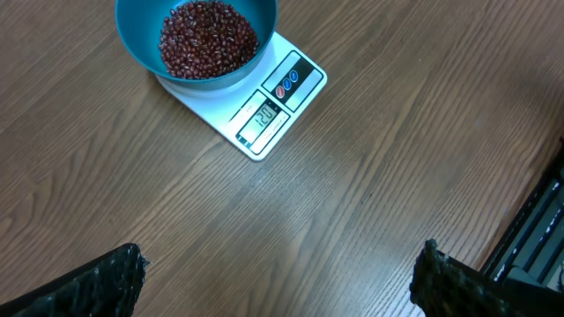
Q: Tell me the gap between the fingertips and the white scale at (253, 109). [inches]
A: About 11.3 in.
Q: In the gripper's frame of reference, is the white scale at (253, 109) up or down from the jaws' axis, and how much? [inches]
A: Down 1.2 in.
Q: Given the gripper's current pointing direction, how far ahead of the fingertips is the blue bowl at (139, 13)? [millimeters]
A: About 280 mm.
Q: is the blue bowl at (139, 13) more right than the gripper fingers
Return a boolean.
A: False
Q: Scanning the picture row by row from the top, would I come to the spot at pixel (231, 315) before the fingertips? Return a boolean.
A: False.
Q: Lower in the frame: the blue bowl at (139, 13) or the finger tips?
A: The finger tips.
